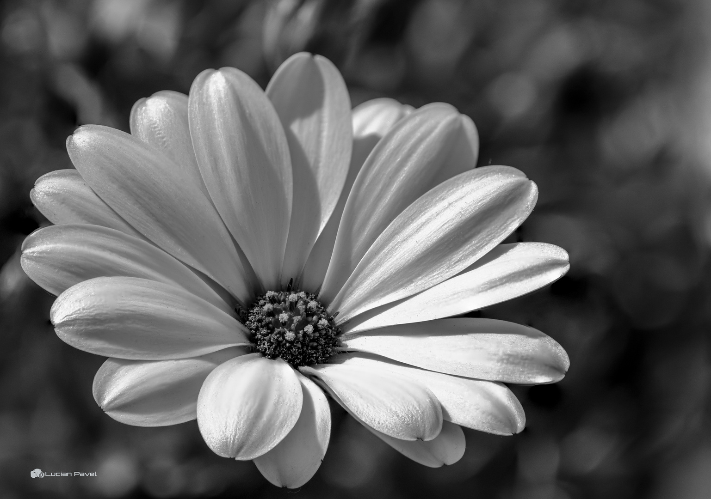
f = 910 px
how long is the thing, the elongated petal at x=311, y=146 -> around 2.5 centimeters
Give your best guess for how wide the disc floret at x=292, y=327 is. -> around 1.1 centimeters
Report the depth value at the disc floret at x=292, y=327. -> around 10.6 centimeters
